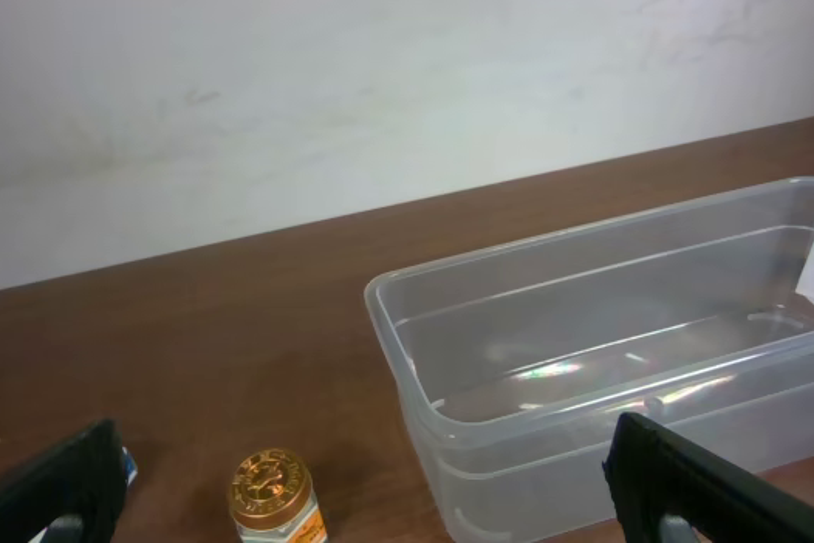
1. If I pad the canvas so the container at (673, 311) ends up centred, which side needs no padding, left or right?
left
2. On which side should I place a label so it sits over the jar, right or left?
left
